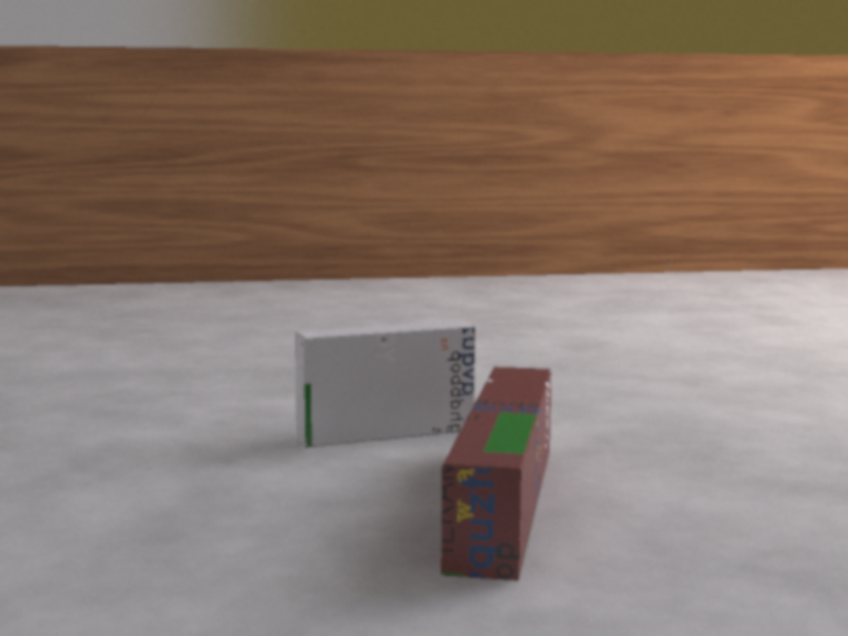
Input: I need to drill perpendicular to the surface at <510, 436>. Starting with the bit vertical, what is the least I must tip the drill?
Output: 0°
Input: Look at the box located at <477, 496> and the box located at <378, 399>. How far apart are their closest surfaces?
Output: 3.8 centimeters
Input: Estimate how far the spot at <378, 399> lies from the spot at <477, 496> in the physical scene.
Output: 20.3 centimeters
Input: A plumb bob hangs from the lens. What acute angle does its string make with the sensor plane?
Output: 10°
